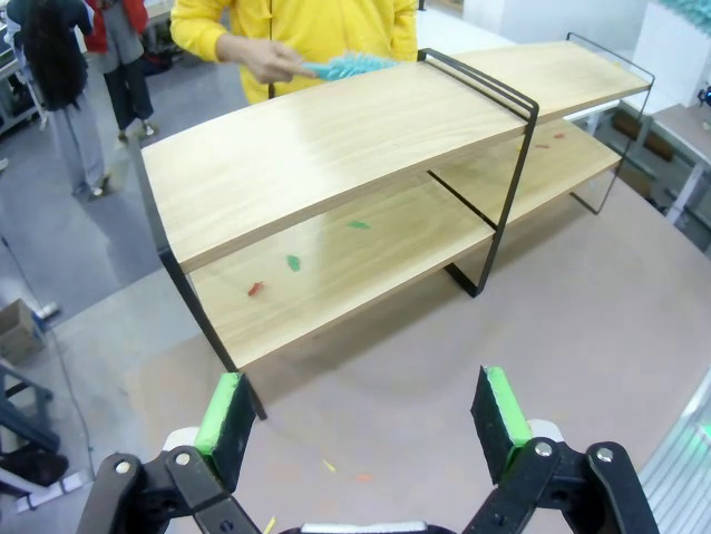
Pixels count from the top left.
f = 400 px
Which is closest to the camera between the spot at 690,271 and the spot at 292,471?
The nearer one is the spot at 292,471.
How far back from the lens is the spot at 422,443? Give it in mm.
Estimated at 526 mm.
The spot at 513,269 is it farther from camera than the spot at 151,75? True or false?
False.
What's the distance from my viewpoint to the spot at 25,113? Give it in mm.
2935 mm from the camera.
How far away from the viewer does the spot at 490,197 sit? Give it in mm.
Roughly 601 mm from the viewpoint.
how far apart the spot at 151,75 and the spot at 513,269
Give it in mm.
Approximately 4154 mm.
